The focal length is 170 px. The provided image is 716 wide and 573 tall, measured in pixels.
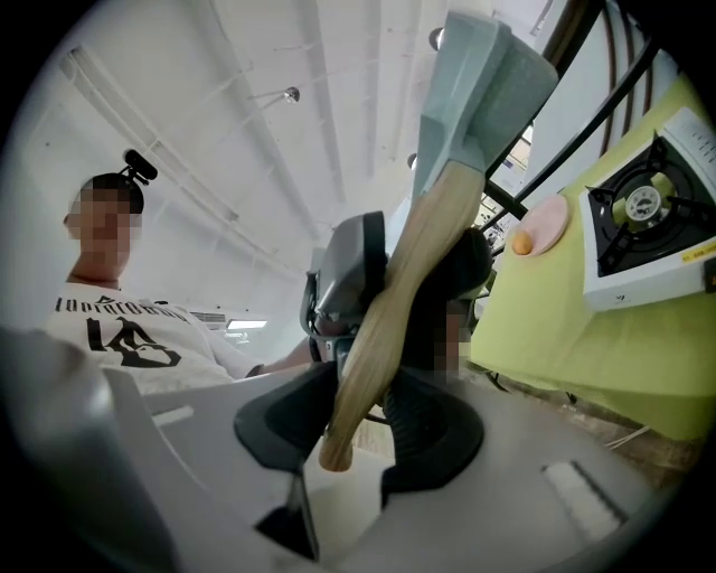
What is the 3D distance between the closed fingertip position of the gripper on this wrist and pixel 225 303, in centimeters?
378.9

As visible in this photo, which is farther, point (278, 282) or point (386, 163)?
point (386, 163)

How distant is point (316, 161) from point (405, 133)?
3.46m

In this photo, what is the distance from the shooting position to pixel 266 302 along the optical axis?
4.00 metres

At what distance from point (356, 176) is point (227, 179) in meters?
3.72

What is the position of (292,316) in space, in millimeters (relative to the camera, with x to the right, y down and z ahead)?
(-2072, 1002, 4776)

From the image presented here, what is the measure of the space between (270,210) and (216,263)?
4.533 ft

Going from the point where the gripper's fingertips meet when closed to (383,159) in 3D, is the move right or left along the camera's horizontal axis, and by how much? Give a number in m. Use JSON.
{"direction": "right", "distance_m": 0.662}

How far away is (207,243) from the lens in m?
1.95

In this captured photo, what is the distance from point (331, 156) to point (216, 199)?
2.83 m

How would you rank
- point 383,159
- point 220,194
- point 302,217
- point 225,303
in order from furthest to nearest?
point 383,159 > point 302,217 > point 225,303 > point 220,194

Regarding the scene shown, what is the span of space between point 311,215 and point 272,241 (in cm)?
117.9

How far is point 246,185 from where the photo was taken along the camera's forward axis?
2.15 m

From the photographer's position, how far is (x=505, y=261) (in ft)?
1.72

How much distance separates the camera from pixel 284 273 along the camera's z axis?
13.500 feet

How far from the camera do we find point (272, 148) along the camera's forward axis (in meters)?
2.00

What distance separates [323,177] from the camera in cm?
370.7

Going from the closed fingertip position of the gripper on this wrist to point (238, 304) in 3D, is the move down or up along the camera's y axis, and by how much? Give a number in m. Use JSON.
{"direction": "down", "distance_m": 0.428}

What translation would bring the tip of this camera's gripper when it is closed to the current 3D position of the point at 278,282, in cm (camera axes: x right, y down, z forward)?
(-213.1, -4.8, 393.6)

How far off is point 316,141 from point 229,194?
205.8cm

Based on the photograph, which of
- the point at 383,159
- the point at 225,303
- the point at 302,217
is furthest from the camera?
the point at 383,159

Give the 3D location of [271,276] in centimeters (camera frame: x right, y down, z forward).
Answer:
(-214.1, -12.7, 371.1)

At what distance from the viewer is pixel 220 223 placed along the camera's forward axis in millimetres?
1927

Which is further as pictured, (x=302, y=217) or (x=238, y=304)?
(x=302, y=217)

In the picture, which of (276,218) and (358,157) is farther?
(358,157)

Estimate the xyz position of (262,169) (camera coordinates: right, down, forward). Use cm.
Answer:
(-163.1, -183.9, 223.4)

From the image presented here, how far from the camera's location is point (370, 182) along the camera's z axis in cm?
519.4
